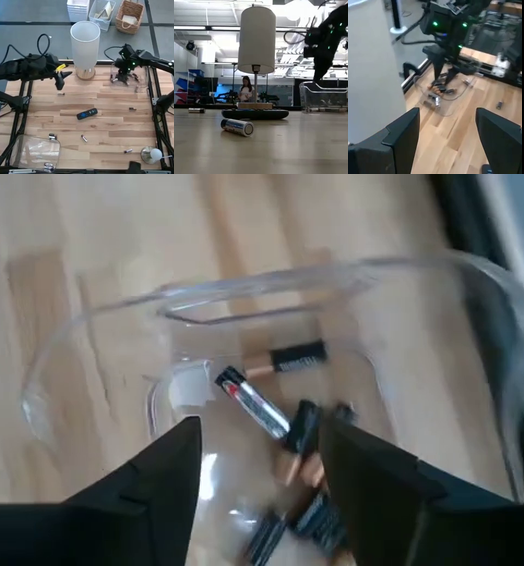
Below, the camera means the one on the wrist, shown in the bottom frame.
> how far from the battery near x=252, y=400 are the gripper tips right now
10.9 cm
